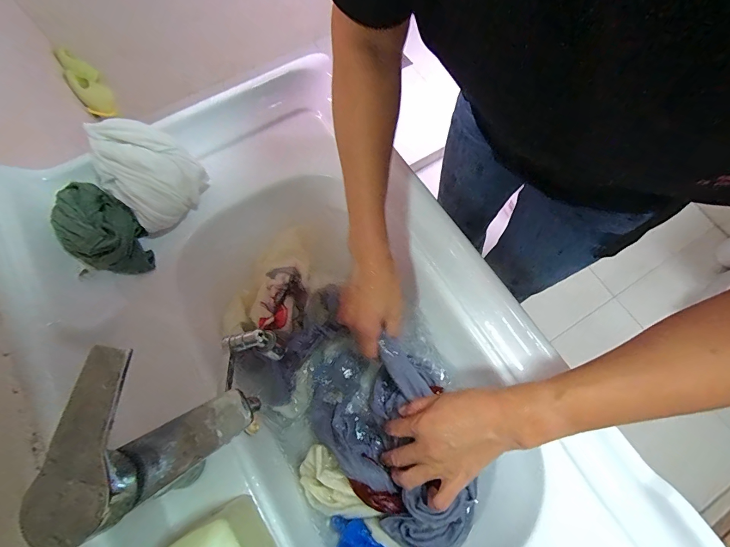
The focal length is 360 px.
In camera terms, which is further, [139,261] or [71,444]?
[139,261]

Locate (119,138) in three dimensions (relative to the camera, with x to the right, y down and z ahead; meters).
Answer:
(-0.296, -0.162, 0.437)

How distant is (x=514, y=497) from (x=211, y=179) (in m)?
0.554

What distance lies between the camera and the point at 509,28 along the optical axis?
376 mm

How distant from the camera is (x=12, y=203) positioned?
0.428m

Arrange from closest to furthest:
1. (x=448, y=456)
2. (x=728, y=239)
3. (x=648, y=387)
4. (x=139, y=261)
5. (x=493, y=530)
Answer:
(x=648, y=387), (x=448, y=456), (x=493, y=530), (x=139, y=261), (x=728, y=239)

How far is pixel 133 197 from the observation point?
1.459 ft

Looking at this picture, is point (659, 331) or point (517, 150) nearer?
point (659, 331)

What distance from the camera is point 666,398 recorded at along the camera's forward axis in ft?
0.927

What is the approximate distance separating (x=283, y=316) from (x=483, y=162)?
40.5 centimetres

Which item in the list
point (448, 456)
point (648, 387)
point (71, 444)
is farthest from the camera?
point (448, 456)

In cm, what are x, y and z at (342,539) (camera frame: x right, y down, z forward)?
(-2.7, 31.1, 42.4)

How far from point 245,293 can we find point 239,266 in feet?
0.128

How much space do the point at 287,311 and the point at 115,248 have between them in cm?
22.4

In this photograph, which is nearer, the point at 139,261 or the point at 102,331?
the point at 102,331

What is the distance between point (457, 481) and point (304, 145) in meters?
0.467

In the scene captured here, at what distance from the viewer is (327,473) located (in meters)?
0.442

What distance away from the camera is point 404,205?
0.494 meters

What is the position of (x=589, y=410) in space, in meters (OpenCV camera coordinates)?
(0.191, 0.116, 0.308)

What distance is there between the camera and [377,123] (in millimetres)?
394

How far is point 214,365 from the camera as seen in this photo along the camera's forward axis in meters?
0.482

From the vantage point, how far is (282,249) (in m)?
0.524

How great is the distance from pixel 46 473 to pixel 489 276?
43.5 cm
